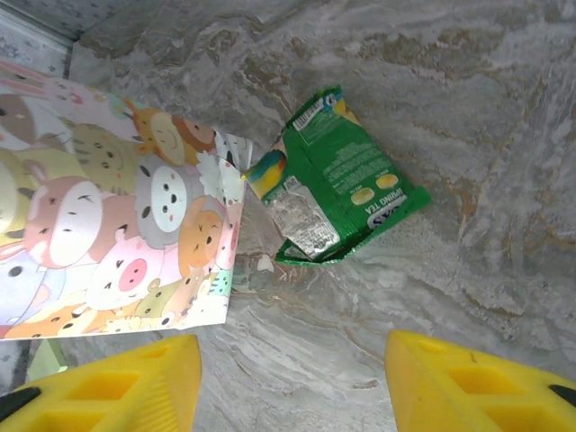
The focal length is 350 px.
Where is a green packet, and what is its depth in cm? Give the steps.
Position in the image: (337, 189)
Edge pixels: (277, 226), (375, 145)
Size in pixels = sqrt((375 - 277)**2 + (226 - 145)**2) = 127 px
True size ~ 10.7 cm
Depth = focal length * true size / size in pixels = 350 * 10.7 / 127 = 29.5 cm
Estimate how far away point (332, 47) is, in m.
0.36
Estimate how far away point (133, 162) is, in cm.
24.8
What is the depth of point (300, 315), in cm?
33.9
